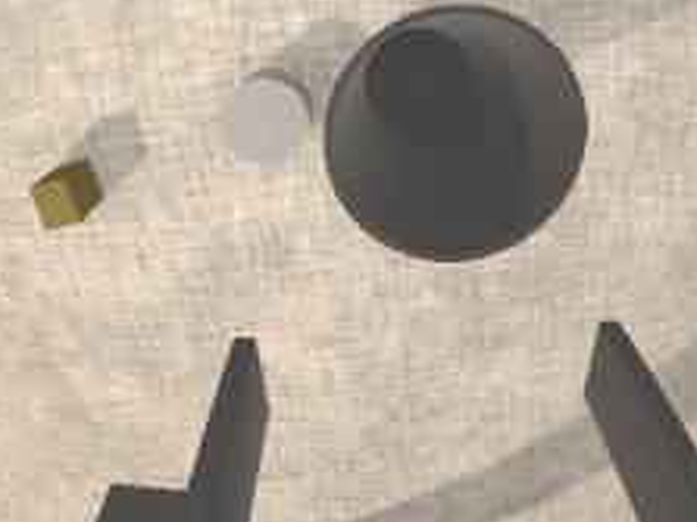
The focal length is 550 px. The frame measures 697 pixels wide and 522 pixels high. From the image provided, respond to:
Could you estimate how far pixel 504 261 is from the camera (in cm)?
31.5

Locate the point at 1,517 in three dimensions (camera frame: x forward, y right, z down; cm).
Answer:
(46.2, -36.8, 27.5)

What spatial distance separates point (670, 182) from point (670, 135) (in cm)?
3.0

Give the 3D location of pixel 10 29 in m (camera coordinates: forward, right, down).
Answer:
(0.245, -0.188, -0.122)

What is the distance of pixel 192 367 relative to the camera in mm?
352

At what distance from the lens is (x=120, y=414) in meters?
0.38

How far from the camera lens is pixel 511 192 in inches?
7.95

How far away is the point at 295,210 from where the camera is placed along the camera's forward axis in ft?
0.98

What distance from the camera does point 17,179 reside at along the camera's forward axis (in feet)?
0.94

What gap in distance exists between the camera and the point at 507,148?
217mm

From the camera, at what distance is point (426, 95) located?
26.4 cm
